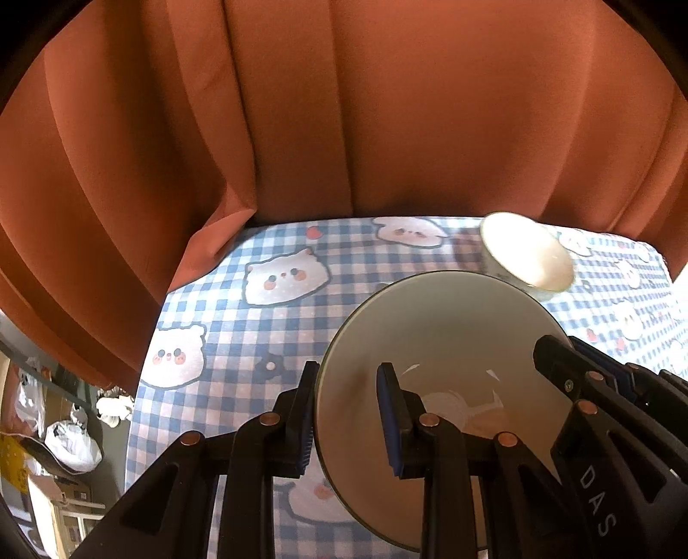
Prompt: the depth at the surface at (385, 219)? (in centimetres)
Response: ~35.6 centimetres

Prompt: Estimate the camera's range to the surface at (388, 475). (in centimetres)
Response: ~9.8 centimetres

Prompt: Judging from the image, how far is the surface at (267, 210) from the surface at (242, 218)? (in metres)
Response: ~0.060 metres

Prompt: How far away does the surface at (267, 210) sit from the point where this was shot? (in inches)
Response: ~13.1 inches

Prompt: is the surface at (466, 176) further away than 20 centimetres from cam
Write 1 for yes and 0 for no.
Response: 1

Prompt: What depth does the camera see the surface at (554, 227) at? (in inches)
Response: ~13.8 inches

